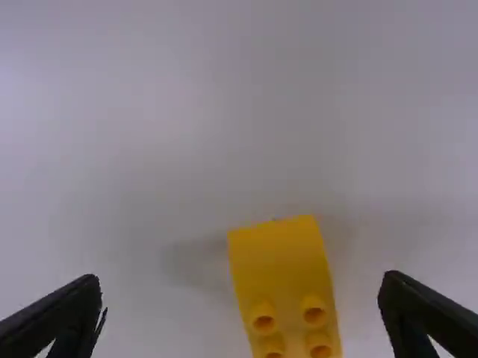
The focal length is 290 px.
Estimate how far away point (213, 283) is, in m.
0.12
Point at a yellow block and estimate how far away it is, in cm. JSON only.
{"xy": [278, 260], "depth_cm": 8.9}
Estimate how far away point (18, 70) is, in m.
0.09
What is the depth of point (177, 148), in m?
0.10
